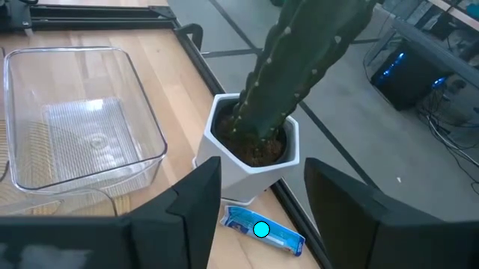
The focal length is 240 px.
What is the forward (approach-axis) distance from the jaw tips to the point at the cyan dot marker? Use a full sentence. Projected onto the approach axis, the distance from the fingertips to the point at the cyan dot marker comes to 19.2 cm.
